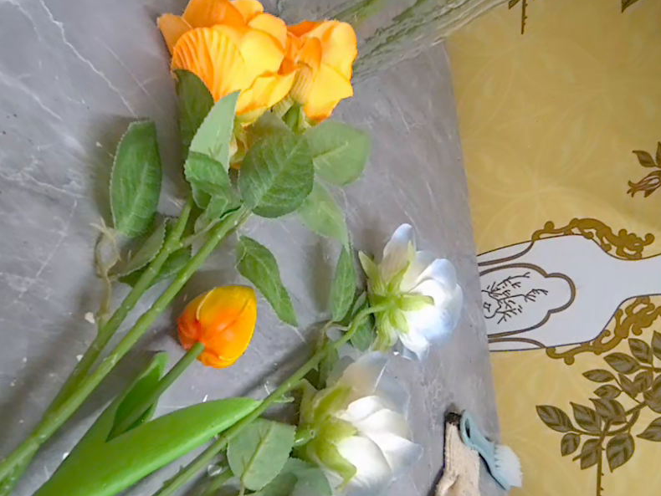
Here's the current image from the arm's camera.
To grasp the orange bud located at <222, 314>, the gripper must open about 37 millimetres.
